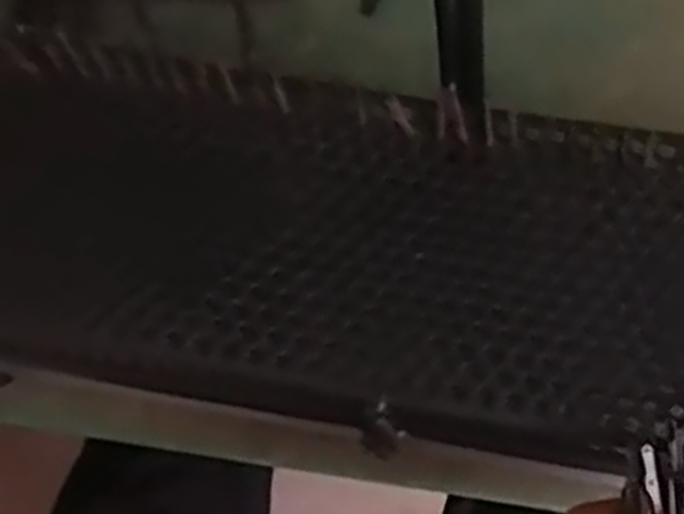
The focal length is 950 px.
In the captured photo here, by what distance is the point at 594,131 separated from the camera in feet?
1.33

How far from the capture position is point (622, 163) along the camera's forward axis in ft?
1.30

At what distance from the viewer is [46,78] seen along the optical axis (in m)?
0.46

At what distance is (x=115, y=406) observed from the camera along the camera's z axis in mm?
509

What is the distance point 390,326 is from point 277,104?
113mm

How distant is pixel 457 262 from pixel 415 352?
0.04 metres

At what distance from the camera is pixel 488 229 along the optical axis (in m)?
0.41

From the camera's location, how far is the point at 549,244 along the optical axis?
398 millimetres

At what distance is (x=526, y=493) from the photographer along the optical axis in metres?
0.46

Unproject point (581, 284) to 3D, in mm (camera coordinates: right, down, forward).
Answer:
(102, 12, 390)

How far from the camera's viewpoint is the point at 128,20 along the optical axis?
1.809 feet

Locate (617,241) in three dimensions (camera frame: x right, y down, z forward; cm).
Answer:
(11.7, -0.7, 39.0)

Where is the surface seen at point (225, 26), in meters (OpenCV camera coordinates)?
(-0.062, -0.128, 0.548)

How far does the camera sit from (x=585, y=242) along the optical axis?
1.290 ft
